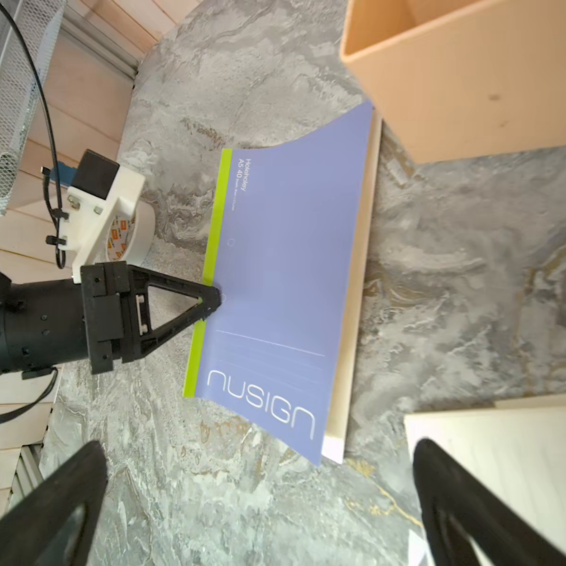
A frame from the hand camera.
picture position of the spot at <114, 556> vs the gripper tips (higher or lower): Lower.
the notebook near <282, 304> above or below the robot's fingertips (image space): Above.
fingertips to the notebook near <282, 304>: 151 millimeters.
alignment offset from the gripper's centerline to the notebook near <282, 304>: 14 millimeters right / 36 millimeters down.
